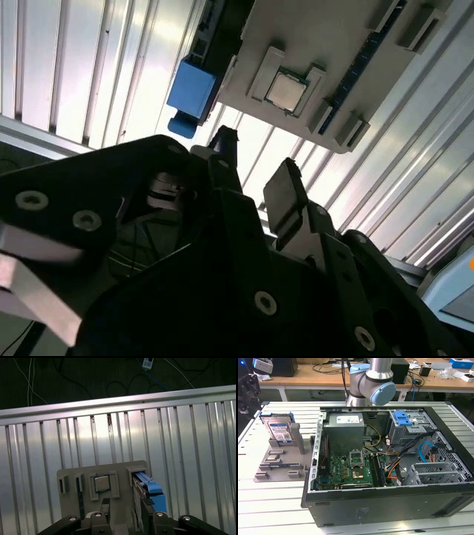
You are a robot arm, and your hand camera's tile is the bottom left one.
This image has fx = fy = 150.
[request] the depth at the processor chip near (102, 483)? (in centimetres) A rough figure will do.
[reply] 33
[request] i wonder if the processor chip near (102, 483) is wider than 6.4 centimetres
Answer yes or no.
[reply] no
